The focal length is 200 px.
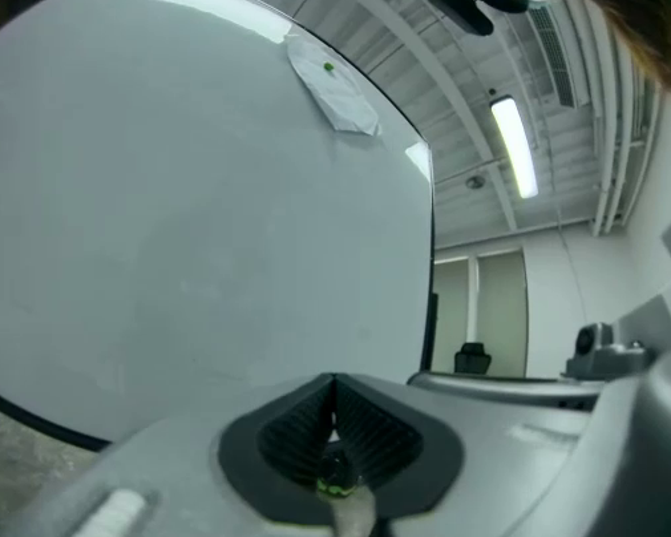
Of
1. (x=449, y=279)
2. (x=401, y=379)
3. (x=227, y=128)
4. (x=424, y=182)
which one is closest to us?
(x=227, y=128)

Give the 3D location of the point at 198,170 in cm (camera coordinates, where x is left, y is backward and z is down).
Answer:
(14.3, -17.3, -10.5)

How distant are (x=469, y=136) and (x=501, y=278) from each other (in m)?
2.079

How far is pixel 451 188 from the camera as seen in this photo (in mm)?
2127

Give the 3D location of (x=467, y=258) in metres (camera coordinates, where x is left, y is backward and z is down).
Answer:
(-2.130, -2.934, -0.171)

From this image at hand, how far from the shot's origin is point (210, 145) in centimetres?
18.2

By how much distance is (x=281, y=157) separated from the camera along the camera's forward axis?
0.240 m

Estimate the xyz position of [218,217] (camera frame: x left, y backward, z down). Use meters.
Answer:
(0.120, -0.184, -0.054)

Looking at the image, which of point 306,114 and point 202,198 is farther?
point 306,114

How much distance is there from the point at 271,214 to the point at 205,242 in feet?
0.270

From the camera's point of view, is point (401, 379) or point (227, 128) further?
point (401, 379)

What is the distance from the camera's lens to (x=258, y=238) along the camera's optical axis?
210mm

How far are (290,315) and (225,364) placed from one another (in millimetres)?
88

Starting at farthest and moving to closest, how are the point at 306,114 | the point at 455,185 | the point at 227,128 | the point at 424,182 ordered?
the point at 455,185 > the point at 424,182 > the point at 306,114 > the point at 227,128

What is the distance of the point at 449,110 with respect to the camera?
128.1cm

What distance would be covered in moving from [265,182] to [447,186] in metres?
2.522

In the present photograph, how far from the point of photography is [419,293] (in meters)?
0.418

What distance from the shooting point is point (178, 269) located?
0.155m

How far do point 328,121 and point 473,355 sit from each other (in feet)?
9.379

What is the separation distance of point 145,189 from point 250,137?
0.139 meters

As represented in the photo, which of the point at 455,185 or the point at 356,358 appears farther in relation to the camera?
the point at 455,185

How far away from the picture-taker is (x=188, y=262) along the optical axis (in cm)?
16.1

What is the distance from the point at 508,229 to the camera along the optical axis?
7.561ft
